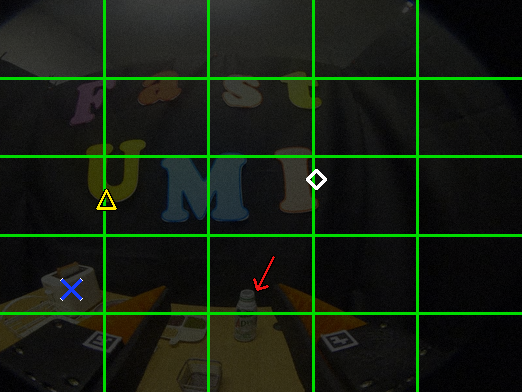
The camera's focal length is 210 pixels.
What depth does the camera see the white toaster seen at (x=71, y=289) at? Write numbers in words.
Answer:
forty centimetres
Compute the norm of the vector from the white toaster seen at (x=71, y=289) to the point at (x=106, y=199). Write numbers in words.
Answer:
forty-six centimetres
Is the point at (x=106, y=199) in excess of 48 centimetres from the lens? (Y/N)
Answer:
Y
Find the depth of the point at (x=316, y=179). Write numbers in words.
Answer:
eighty-seven centimetres
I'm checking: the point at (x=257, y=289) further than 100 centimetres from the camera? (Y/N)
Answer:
N
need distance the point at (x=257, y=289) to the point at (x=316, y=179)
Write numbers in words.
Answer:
fifty-seven centimetres
